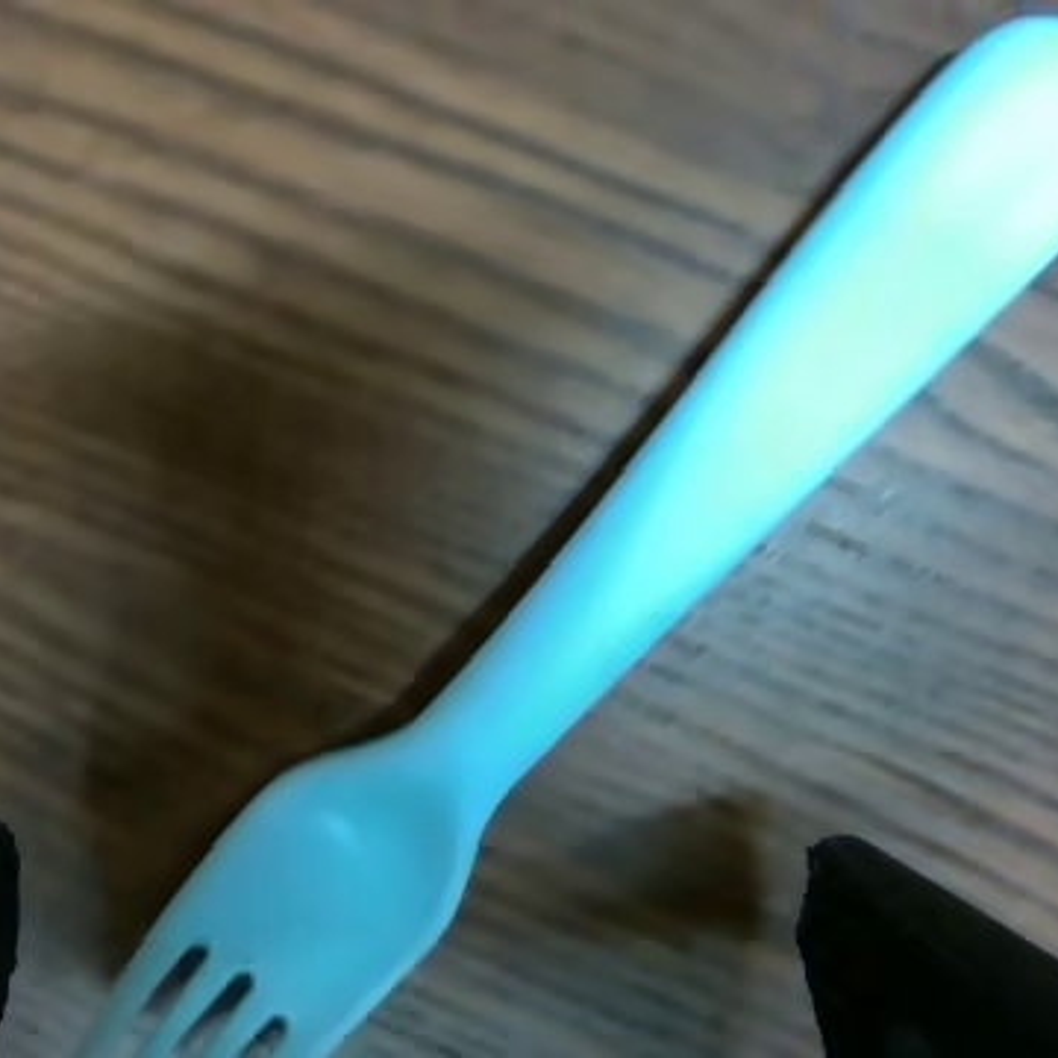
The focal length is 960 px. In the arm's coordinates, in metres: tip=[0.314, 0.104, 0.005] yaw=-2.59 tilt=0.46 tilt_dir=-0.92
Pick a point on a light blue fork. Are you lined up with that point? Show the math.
Light blue fork: pixel (312, 906)
Going straight down, the gripper lands at: (412, 849)
Gap right in the image: about -0.010 m
Gap up in the image: about -0.007 m
Image right, in the arm's axes = (cos(yaw), sin(yaw)) = (cos(-2.59), sin(-2.59)) = (-0.852, -0.524)
Image up, in the arm's axes = (-sin(yaw), cos(yaw)) = (0.524, -0.852)
Move = gap right * image right + gap up * image up = -0.010 * (-0.852, -0.524) + (-0.007) * (0.524, -0.852) = (0.005, 0.011) m
Goal = tip + move = (0.314, 0.104) + (0.005, 0.011) = (0.319, 0.115) m
Length of the move = sqrt(0.005^2 + 0.011^2) = 0.012 m
Lined up (within 0.02 m)? 0.012 < 0.02, so yes
